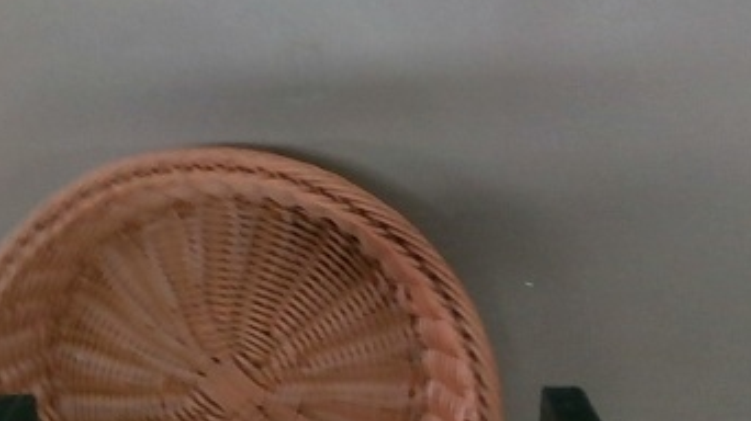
gripper to the basket at pixel (227, 373): go left or go right?

Left

For the tool to point directly at the basket at pixel (227, 373), does it move up or down in the camera picture?

Down

How far forward, along the gripper's axis, is the basket at pixel (227, 373) from the tips of the jaws?

12.2 in

